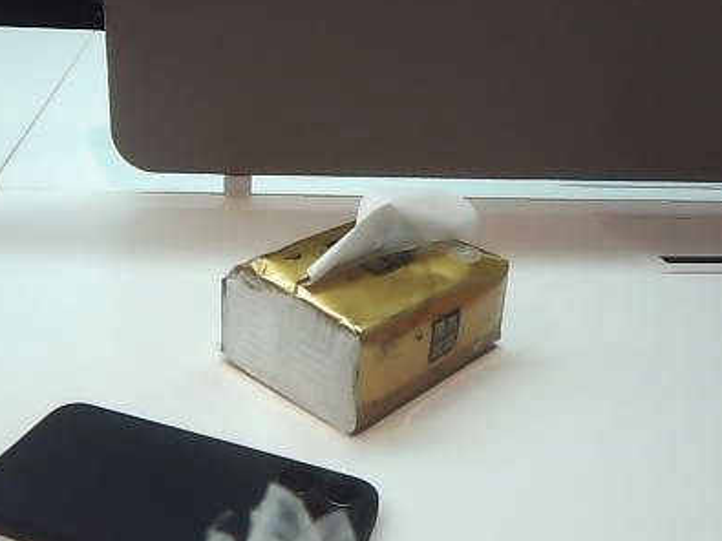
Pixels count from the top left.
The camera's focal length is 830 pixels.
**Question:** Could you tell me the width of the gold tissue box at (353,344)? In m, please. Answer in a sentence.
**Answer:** The estimated width of the gold tissue box at (353,344) is 0.093 meters.

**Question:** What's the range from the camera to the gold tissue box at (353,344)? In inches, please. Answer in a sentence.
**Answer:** The gold tissue box at (353,344) appears at a camera distance of 15.3 inches.

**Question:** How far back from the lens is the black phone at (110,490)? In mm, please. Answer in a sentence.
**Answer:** Looking through the camera, the black phone at (110,490) is about 346 millimeters away.

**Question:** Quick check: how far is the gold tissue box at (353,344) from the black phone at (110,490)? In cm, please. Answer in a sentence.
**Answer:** Going straight from the gold tissue box at (353,344) to the black phone at (110,490) covers 12.5 centimeters.

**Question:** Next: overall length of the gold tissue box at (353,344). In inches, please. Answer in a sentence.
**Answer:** The length of the gold tissue box at (353,344) is about 6.0 inches.

